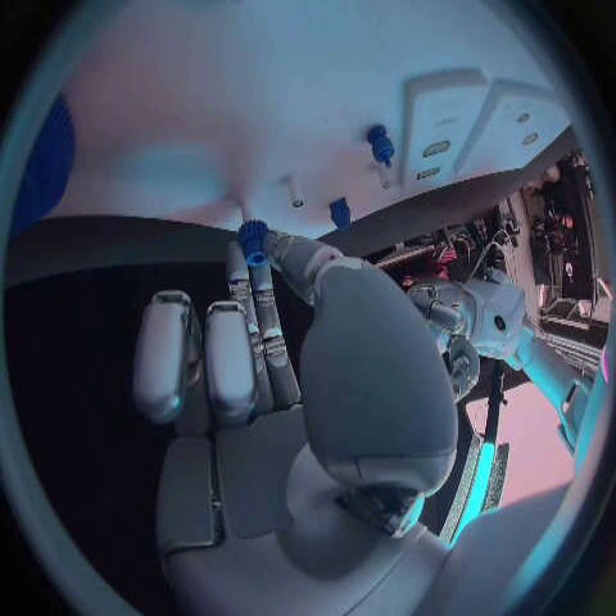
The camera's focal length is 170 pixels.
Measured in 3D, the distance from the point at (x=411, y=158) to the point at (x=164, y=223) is 20 centimetres.
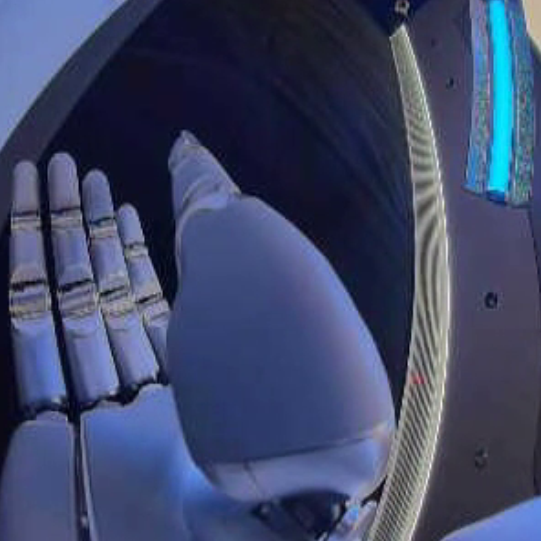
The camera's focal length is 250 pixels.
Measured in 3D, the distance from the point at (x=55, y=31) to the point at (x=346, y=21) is 232 centimetres.
